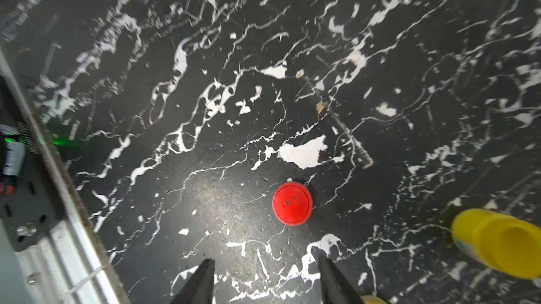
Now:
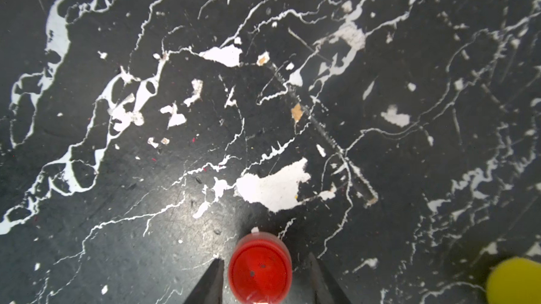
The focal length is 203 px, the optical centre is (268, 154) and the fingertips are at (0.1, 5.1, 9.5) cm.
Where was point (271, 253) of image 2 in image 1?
[299, 193]
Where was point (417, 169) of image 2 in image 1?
[401, 145]
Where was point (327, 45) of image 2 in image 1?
[341, 65]
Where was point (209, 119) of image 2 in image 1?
[265, 110]
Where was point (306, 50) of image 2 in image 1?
[327, 68]
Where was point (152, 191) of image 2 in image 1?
[227, 153]
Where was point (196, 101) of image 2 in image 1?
[257, 99]
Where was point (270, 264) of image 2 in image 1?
[298, 200]
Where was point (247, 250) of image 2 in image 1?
[284, 190]
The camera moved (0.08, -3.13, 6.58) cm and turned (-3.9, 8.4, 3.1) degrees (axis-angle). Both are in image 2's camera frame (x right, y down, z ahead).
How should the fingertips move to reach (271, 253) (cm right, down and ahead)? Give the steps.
Match in image 1: (299, 193)
Lens distortion: small
Without the rotation = (299, 193) rotated by (3.9, -8.4, -3.1) degrees = (270, 178)
Shift in y = 178 − 253 = -75 px
Pixels from centre = 178 − 154 = 24 px
Depth = (focal length × move down − pixels from centre × move ahead) ÷ shift = (203 × (-3.13) − 24 × 6.58) ÷ (-75) = (-635.39 − 157.92) ÷ (-75) = -793.31 ÷ (-75) = 10.6 cm
Right of the camera ≈ 0.2 cm
Down from the camera ≈ 4.9 cm
Offset = (right, down, depth) − fingertips = (0.2, 4.9, 10.6) − (0.1, 5.1, 9.5) = (0.1, -0.2, 1.1) cm
If I closed now, would that point be between the fingertips? maybe
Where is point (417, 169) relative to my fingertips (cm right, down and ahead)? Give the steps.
Match in image 1: (401, 145)
Lens distortion: small
Without the rotation = (401, 145) rotated by (3.9, -8.4, -3.1) degrees = (362, 126)
Shift in x = 362 − 417 = -55 px
Pixels from centre = 362 − 268 = 94 px
Depth = (focal length × move right − pixels from centre × move ahead) ÷ shift = (203 × 0.08 − 94 × 6.58) ÷ (-55) = (16.24 − 618.52) ÷ (-55) = -602.28 ÷ (-55) = 11.0 cm
Right of the camera = (x − centre x) × depth ÷ focal length = (417 − 268) × 11.0 ÷ 203 = 8.1 cm
Down from the camera = (y − centre y) × depth ÷ focal length = (169 − 154) × 11.0 ÷ 203 = 0.8 cm
Offset = (right, down, depth) − fingertips = (8.1, 0.8, 11.0) − (0.1, 5.1, 9.5) = (8.0, -4.3, 1.5) cm
If I closed now, would that point be between the fingertips? no
